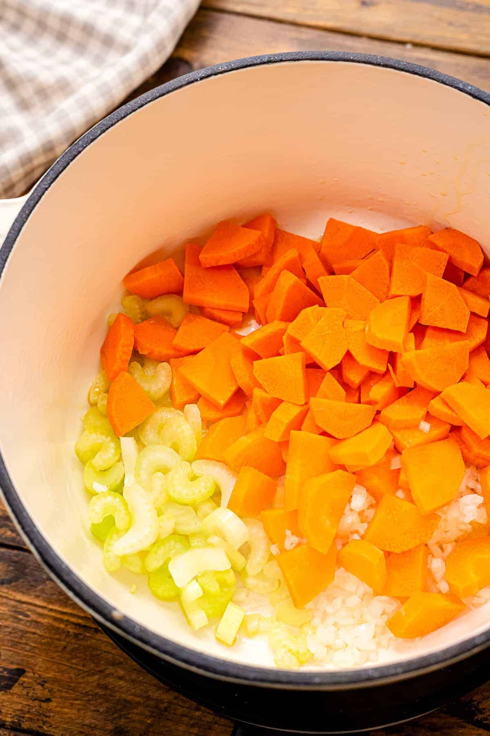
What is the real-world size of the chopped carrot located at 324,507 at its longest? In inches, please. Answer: 1.2
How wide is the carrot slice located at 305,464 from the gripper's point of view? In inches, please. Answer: 0.7
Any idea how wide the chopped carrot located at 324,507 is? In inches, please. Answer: 0.7
